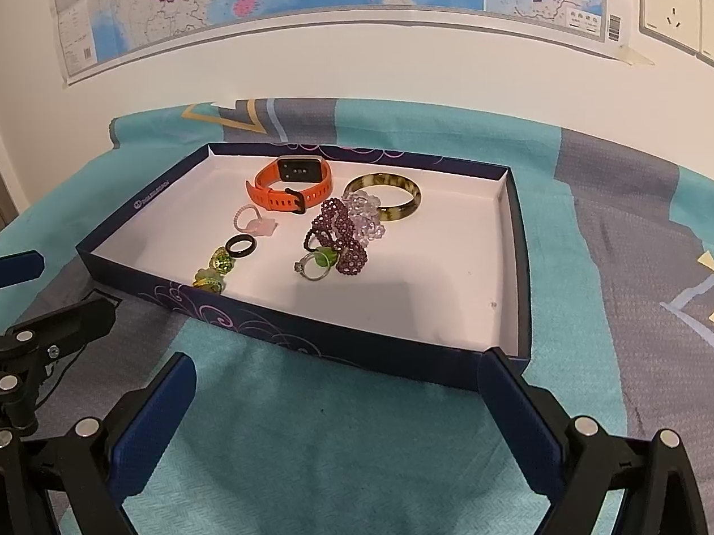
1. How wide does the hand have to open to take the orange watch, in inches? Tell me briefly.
About 2.9 inches across.
